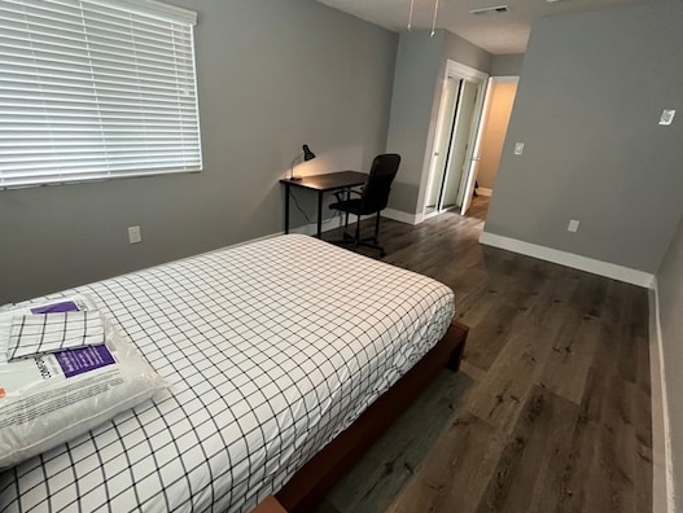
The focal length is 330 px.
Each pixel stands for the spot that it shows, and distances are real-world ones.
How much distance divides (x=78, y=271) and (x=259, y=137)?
179 centimetres

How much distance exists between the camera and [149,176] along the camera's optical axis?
2.38m

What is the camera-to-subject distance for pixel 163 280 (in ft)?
5.11

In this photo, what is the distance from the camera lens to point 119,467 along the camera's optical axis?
29.8 inches

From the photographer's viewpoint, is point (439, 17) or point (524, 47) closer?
point (439, 17)

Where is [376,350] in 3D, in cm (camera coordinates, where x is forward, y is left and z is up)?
(131, -13, -36)

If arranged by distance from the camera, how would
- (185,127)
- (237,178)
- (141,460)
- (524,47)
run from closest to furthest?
(141,460) → (185,127) → (237,178) → (524,47)

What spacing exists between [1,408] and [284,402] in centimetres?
66

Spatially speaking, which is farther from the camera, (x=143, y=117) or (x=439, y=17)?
(x=439, y=17)

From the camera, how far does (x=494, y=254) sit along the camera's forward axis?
3828 millimetres

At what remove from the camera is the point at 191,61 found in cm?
235

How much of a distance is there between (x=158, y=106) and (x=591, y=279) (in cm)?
415

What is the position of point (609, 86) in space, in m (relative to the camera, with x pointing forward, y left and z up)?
(3.07, -2.42, 1.56)

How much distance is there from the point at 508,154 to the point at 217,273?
3423 millimetres

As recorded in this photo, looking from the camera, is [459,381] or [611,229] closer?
[459,381]

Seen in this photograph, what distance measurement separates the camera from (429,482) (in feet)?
4.61

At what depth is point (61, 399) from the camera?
2.52ft

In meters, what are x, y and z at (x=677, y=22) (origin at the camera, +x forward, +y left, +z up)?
(2.70, -2.66, 1.87)

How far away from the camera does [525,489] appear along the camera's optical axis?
142cm

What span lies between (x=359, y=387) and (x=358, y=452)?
0.91 feet

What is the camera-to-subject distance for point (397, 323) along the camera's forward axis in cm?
143

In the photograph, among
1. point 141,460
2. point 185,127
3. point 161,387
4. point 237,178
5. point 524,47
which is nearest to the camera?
point 141,460

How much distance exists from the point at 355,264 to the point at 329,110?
2.34 m
